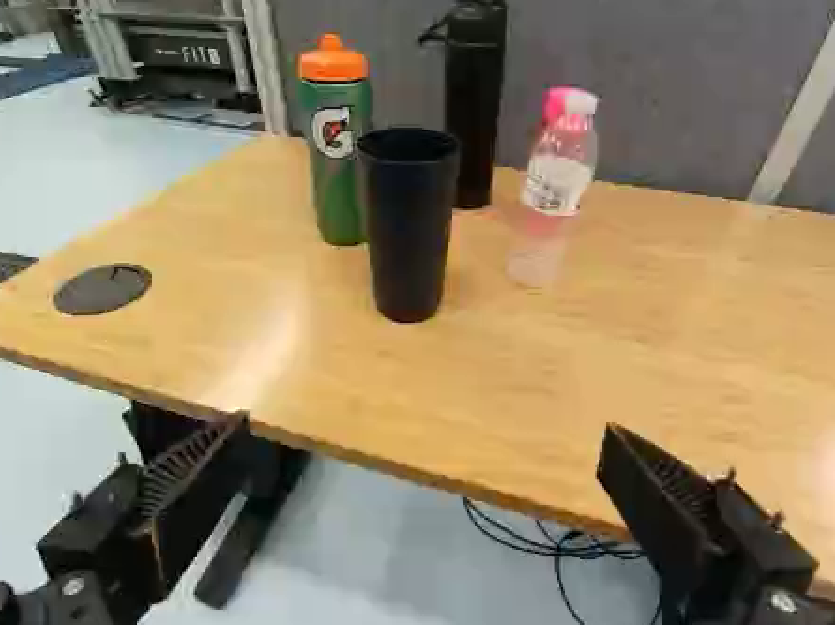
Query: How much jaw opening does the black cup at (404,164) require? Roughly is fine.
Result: ~0.07 meters
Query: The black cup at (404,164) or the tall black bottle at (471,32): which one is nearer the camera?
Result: the black cup
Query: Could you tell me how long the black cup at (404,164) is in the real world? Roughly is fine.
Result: ~0.18 meters
